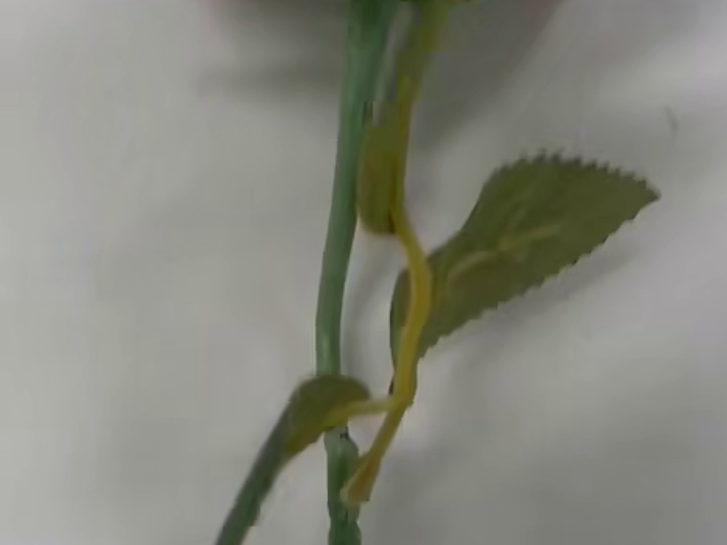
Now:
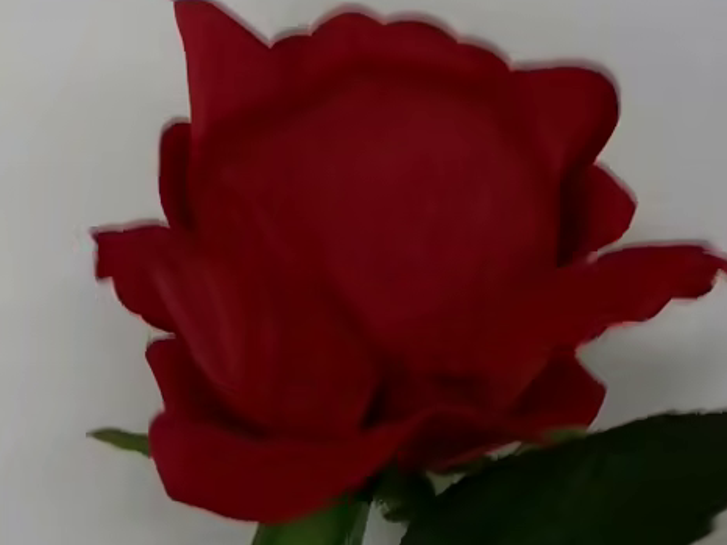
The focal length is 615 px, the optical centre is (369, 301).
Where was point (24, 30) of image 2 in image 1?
out of view
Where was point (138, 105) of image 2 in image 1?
out of view
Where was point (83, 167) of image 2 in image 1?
out of view
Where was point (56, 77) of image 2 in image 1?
out of view
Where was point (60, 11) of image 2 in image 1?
out of view
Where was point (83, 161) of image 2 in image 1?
out of view
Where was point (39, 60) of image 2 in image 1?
out of view
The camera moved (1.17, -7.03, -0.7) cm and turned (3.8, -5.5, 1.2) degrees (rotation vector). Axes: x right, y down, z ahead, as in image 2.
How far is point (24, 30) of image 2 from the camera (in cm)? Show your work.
Match in image 1: out of view, so can't triangulate
Depth ~ 14.7 cm
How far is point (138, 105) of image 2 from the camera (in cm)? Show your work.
Match in image 1: out of view, so can't triangulate
Depth ~ 14.4 cm
